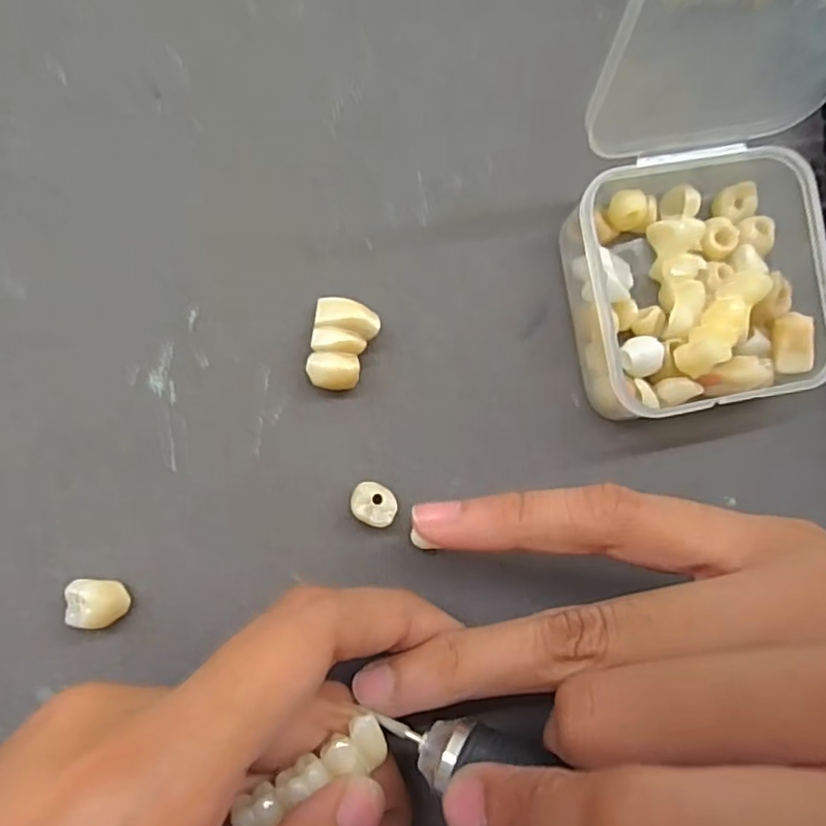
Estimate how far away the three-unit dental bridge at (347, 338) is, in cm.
14.4
